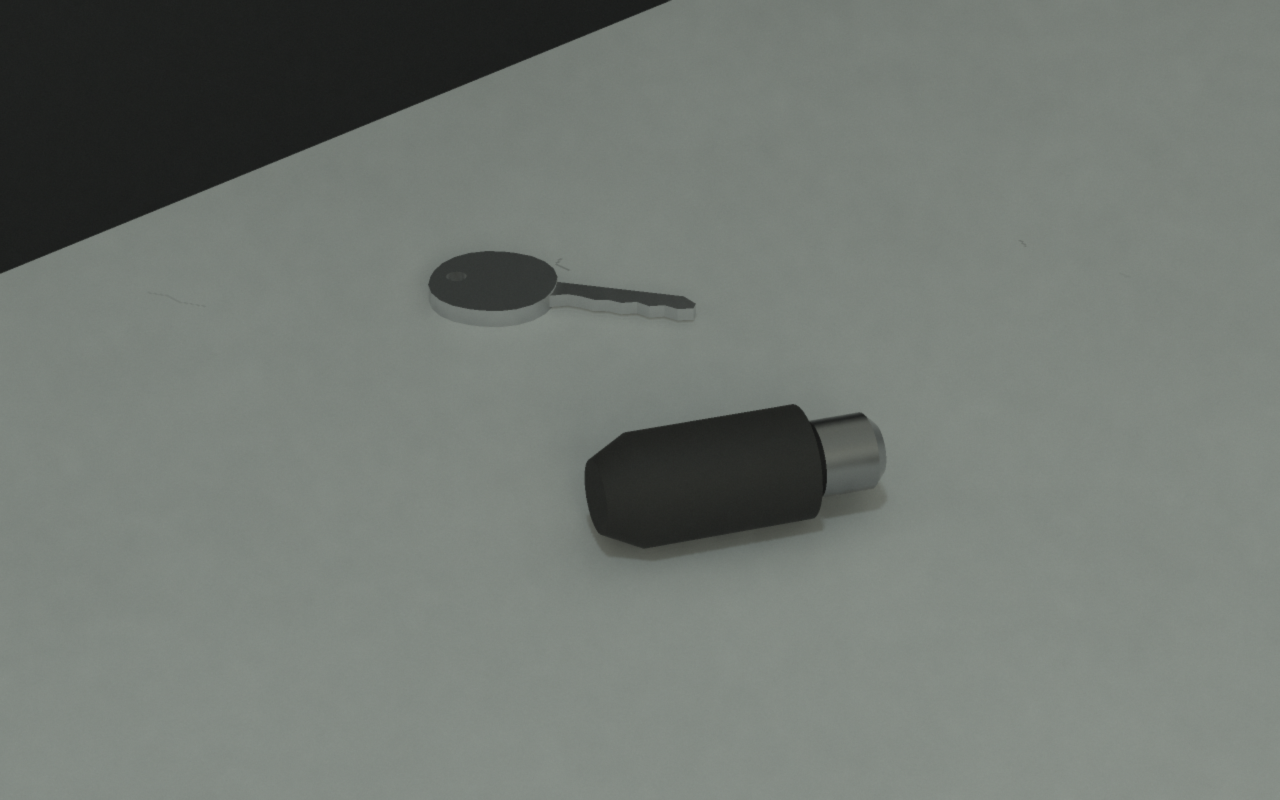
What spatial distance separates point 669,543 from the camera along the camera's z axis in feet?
1.866

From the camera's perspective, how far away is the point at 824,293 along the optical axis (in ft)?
2.146

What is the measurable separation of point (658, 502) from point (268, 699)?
76 mm

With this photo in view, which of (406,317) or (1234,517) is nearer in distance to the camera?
(1234,517)

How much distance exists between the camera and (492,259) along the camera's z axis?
65.9 centimetres

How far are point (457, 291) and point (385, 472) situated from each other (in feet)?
0.209

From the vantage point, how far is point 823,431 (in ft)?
1.883

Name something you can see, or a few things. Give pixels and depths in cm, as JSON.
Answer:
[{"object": "key", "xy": [530, 292], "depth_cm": 64.7}]

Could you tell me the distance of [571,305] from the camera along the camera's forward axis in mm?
648

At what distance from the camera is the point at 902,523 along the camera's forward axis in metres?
0.580

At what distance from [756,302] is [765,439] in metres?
0.088

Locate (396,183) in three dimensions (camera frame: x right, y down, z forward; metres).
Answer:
(-0.052, -0.046, 0.697)

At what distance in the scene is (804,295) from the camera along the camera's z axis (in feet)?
2.144

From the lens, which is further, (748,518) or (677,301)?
(677,301)

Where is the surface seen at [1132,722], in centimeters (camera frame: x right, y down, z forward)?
(7.9, 5.2, 52.8)

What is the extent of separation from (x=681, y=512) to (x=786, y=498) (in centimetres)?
1.9

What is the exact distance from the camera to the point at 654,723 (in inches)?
20.77
